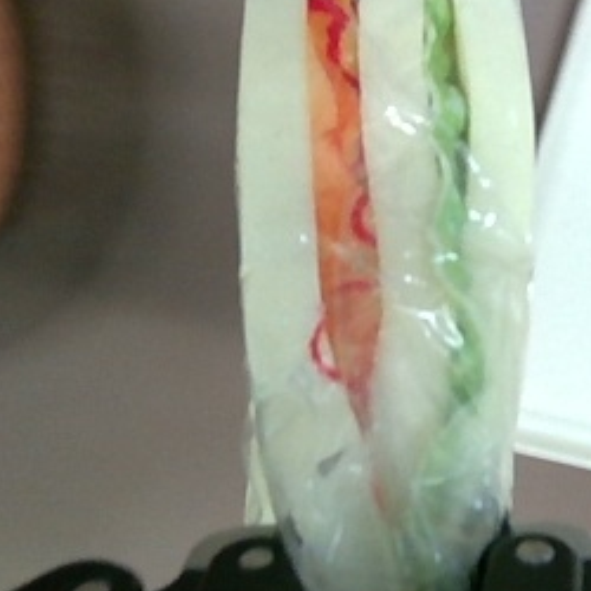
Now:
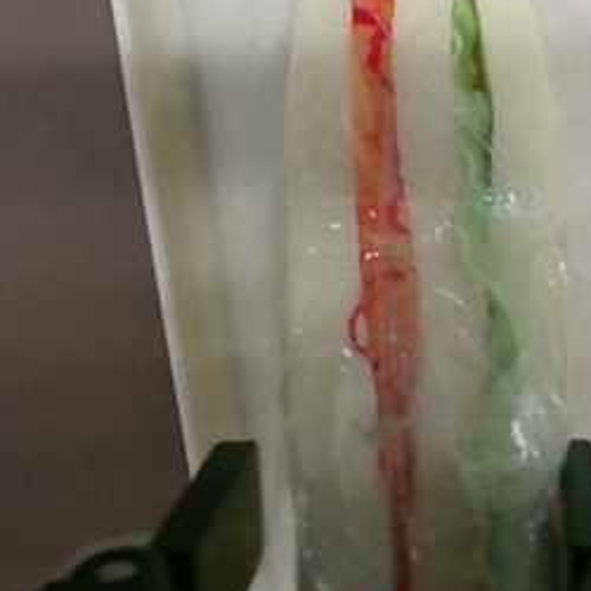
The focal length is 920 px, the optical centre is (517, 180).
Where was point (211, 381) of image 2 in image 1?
hidden
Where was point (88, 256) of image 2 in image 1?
hidden
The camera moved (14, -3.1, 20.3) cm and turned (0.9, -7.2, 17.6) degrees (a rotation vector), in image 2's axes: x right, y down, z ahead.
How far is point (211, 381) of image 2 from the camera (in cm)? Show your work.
In image 1: hidden, so can't triangulate
Depth by eye: about 22.6 cm
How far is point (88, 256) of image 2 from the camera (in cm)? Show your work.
In image 1: hidden, so can't triangulate
Depth by eye: about 22.2 cm
